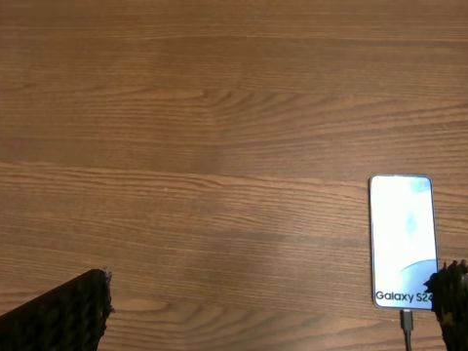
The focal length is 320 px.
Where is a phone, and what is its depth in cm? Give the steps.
Position in the image: (404, 244)
Opposite edges: (402, 175), (406, 308)
Apparent size = √((406 − 402)² + (308 − 175)²) = 133 px
Physical size ≈ 15.8 cm
Depth = focal length × physical size / apparent size = 320 × 15.8 / 133 = 38.0 cm
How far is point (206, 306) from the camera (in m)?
0.38
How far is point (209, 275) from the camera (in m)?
0.39
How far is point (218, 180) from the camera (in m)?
0.41
